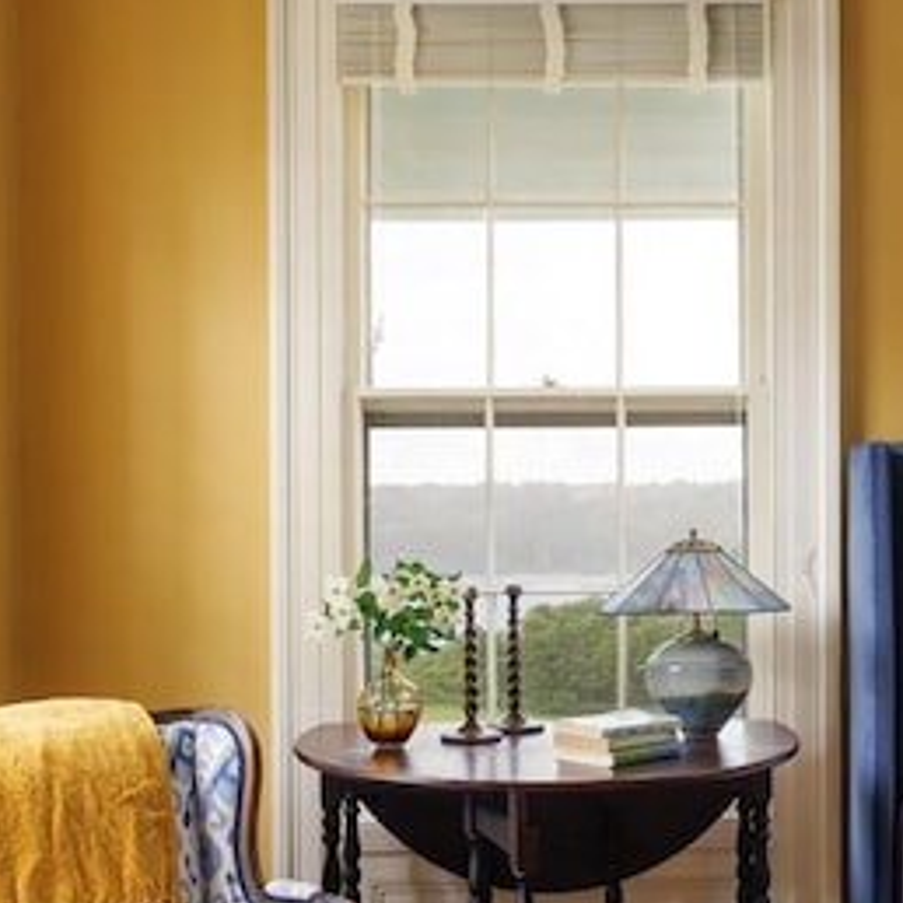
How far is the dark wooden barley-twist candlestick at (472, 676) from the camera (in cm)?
327.5
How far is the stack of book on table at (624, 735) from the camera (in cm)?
305.4
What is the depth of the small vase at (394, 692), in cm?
319.7
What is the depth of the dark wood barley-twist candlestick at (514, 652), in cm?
332.2
